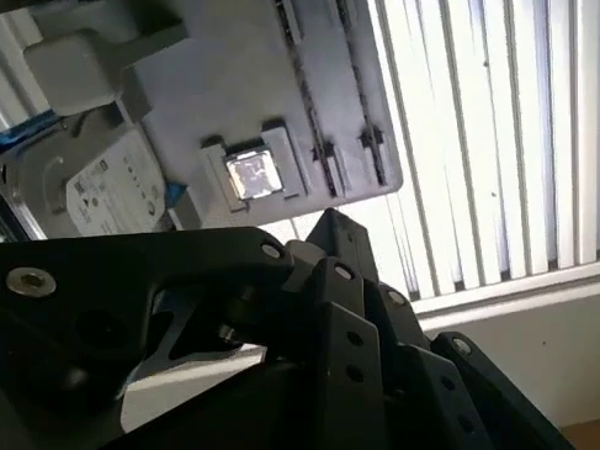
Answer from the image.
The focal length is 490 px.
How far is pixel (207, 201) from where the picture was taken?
38.0 centimeters

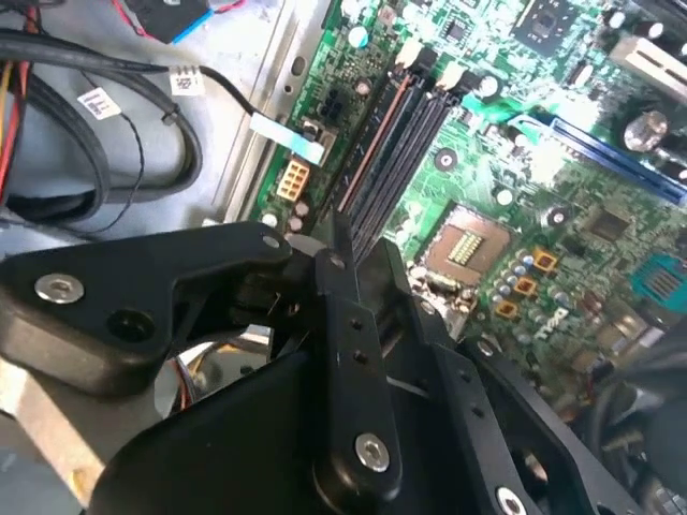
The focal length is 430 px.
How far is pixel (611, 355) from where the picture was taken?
27.3 centimeters

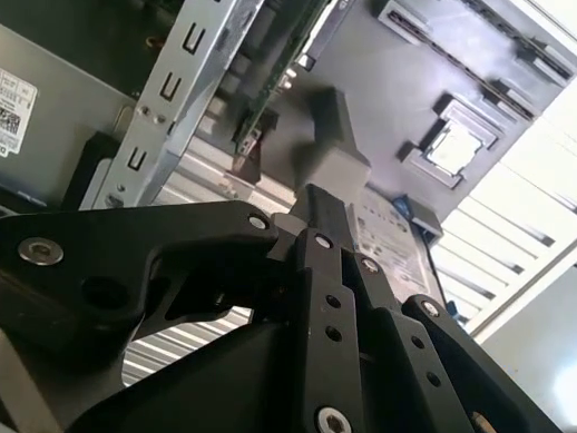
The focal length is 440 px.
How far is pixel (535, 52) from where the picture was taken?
30.2 centimeters

